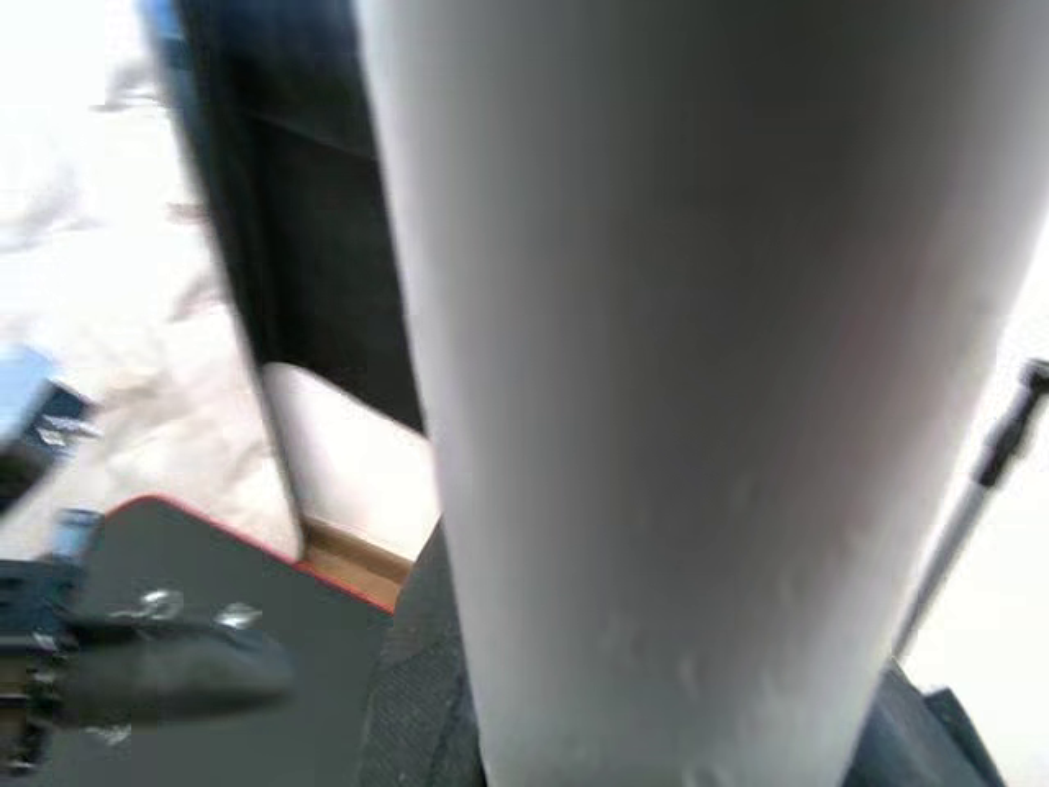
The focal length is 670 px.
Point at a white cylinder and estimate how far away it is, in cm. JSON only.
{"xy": [658, 377], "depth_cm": 6.6}
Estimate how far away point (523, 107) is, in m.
0.060
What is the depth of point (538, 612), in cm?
7.8
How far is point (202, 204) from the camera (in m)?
0.846
